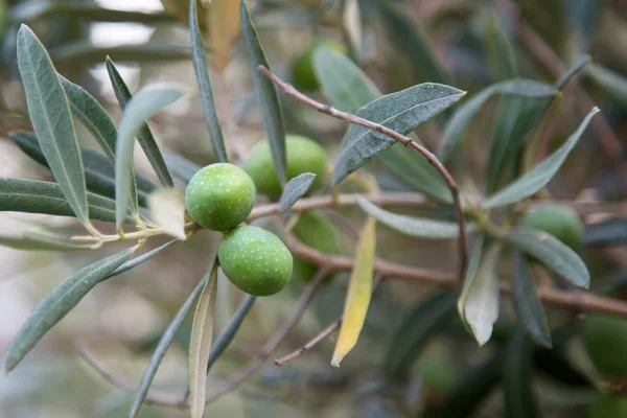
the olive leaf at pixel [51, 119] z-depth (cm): 20
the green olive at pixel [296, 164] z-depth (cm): 27
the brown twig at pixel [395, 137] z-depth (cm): 21
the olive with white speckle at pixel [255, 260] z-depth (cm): 21
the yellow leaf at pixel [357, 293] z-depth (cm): 24
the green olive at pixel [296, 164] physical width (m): 0.02
